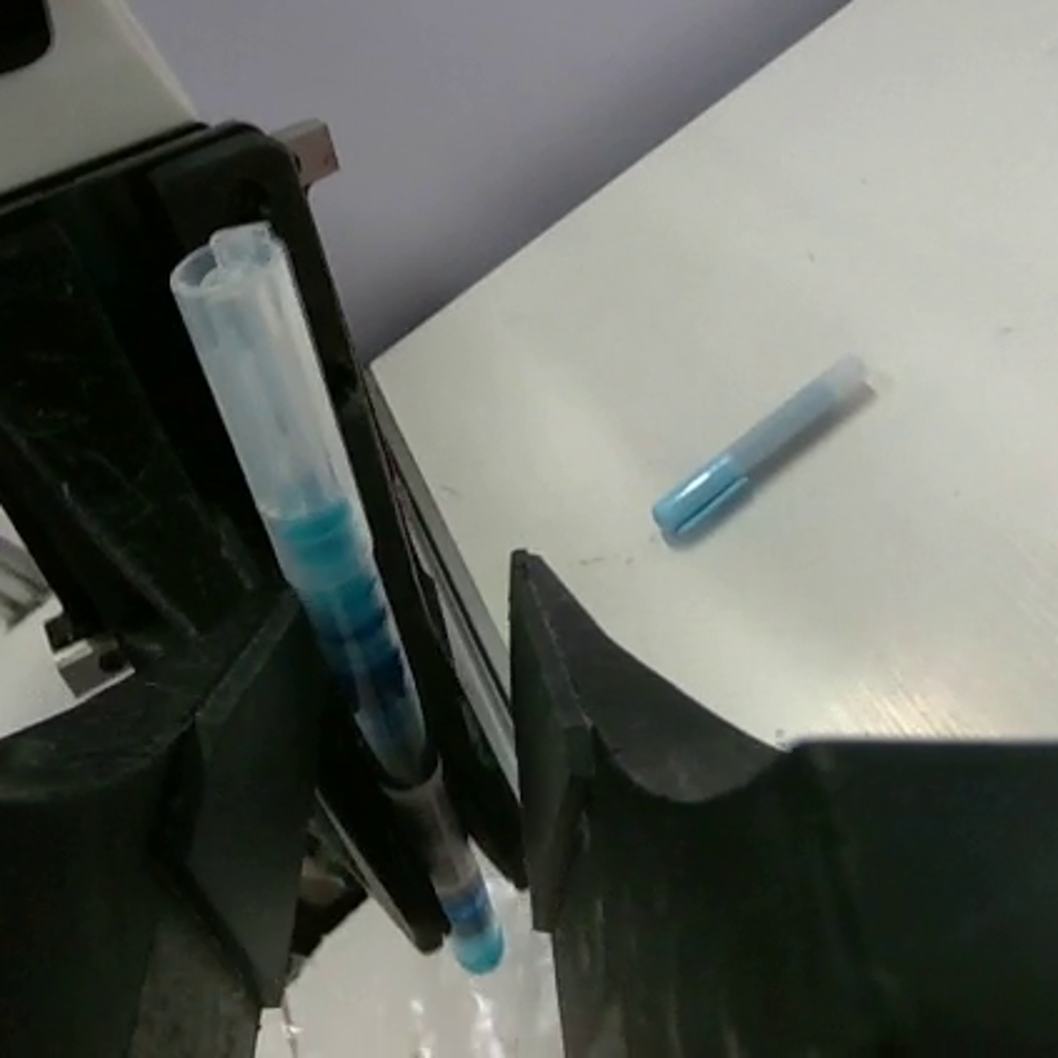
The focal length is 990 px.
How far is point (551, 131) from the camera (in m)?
0.678
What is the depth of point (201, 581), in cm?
14.8
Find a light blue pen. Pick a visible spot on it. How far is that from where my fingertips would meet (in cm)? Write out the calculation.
Where the fingertips would meet: at (418, 576), depth ≈ 14.9 cm
Light blue pen: at (721, 483), depth ≈ 44.8 cm
Ahead = object depth - fingertip depth = 44.8 - 14.9 = 29.9 cm
Right of the fingertips ≈ 12.6 cm
Down from the fingertips ≈ -0.4 cm
Total distance = sqrt(ahead^2 + right^2 + down^2) = sqrt(29.9^2 + 12.6^2 + (-0.4)^2) = 32.4 cm
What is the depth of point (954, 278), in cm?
46.5
